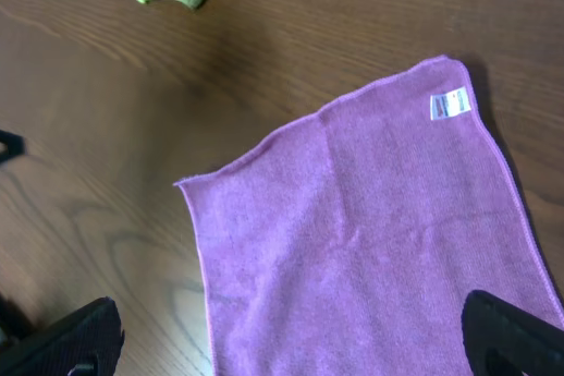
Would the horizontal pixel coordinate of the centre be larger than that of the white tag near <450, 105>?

no

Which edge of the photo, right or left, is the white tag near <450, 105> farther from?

left

